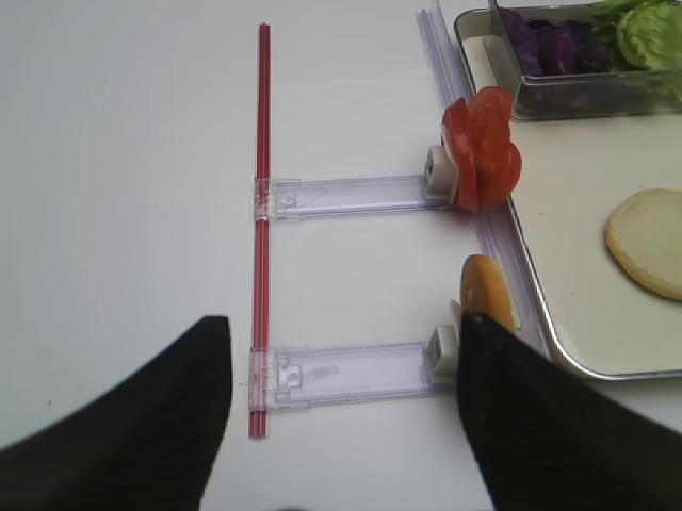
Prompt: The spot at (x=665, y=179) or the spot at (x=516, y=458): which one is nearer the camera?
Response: The spot at (x=516, y=458)

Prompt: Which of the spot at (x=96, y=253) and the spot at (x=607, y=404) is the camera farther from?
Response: The spot at (x=96, y=253)

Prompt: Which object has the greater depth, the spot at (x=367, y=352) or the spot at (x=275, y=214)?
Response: The spot at (x=275, y=214)

